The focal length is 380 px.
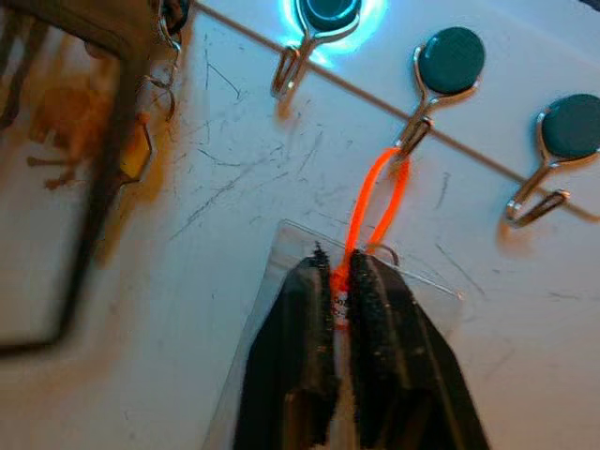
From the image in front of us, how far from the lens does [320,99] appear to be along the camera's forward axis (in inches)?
4.95

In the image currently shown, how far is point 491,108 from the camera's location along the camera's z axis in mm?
121

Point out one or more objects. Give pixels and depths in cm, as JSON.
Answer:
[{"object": "sixth hook", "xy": [448, 63], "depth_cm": 11.8}]

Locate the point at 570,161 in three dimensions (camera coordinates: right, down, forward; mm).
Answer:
(86, -19, 120)

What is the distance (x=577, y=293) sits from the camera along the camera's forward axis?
124 mm

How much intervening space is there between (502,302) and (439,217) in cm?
3.6

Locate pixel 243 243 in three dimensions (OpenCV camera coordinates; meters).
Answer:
(-0.020, 0.008, 0.131)

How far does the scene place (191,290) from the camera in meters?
0.133

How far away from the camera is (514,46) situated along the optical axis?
0.390 feet

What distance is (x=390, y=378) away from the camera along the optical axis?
6.8 cm

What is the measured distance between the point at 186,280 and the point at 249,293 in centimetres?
2.3

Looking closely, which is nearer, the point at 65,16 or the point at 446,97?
the point at 65,16

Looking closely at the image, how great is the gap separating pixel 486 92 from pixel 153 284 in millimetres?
129

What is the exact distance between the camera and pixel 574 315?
0.125 m

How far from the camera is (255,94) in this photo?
128 millimetres

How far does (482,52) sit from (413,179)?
43 millimetres
